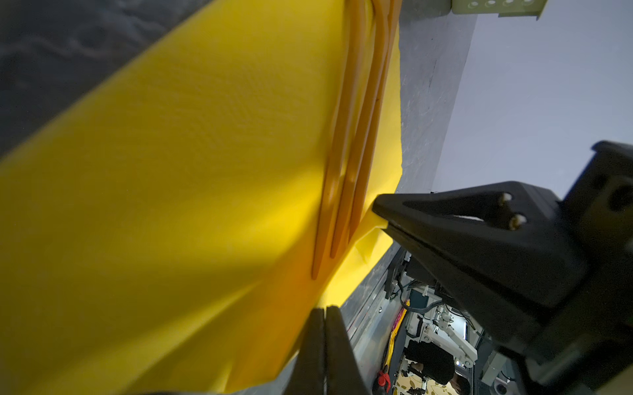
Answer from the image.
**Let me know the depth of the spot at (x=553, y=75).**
0.484 m.

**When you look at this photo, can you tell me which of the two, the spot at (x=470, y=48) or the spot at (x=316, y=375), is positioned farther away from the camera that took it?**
The spot at (x=470, y=48).

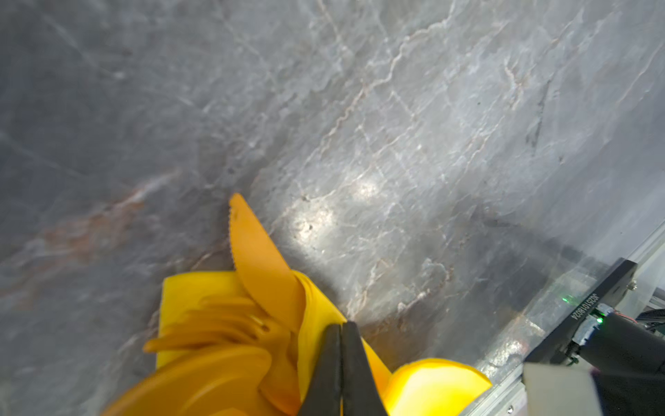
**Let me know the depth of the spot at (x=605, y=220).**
0.210 m.

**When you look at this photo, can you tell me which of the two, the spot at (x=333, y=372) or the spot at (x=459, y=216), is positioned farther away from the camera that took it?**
The spot at (x=459, y=216).

